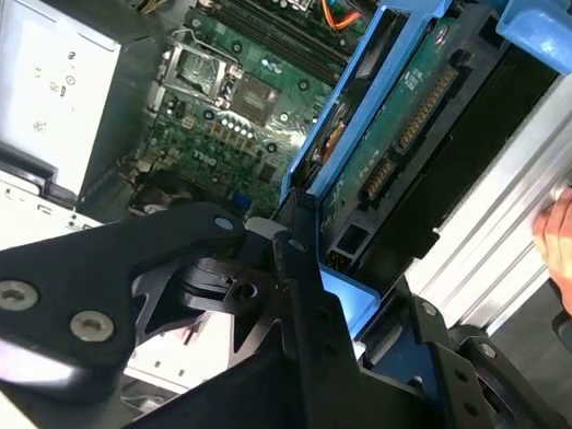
the processor chip at (255, 97) - width:
4.2 cm.
